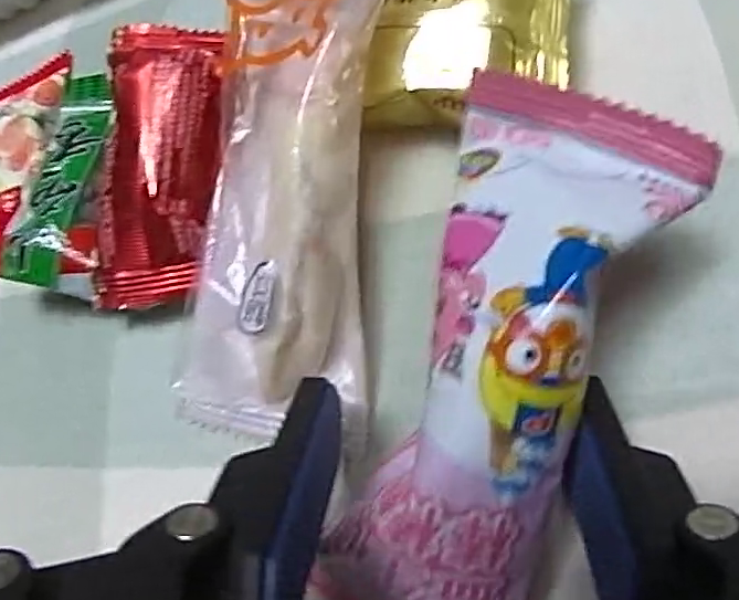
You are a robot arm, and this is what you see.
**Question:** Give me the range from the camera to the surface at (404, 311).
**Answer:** around 14.3 cm

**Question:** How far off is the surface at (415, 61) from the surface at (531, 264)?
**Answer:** around 6.4 cm

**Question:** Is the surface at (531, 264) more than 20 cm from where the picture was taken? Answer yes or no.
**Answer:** no

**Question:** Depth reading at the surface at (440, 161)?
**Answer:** around 15.1 cm

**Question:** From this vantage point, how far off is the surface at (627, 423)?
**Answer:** around 12.0 cm

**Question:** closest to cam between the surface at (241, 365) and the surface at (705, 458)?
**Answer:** the surface at (705, 458)

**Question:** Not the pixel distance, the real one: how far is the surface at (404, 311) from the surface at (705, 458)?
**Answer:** around 6.8 cm

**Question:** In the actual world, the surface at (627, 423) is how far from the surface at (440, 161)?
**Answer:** around 7.2 cm

